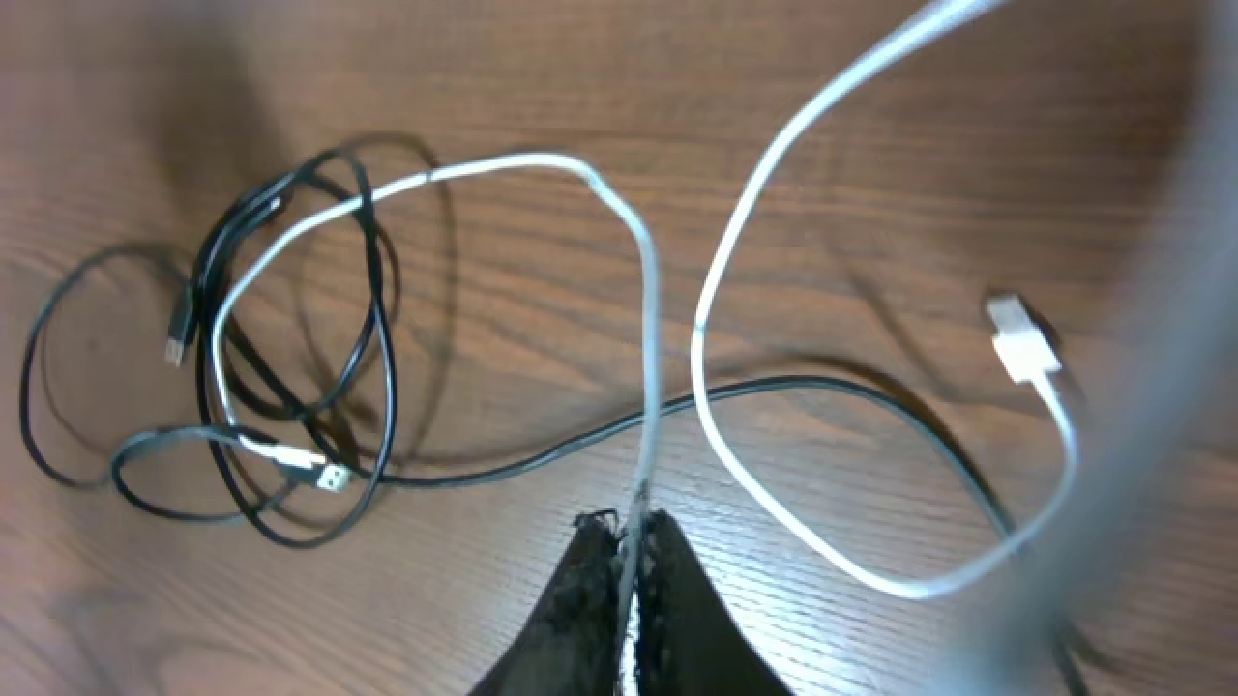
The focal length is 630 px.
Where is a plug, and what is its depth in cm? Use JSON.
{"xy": [1020, 341], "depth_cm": 20.0}
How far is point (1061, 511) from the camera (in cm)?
19.5
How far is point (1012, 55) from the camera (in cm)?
20.3
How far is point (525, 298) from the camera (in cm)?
27.6
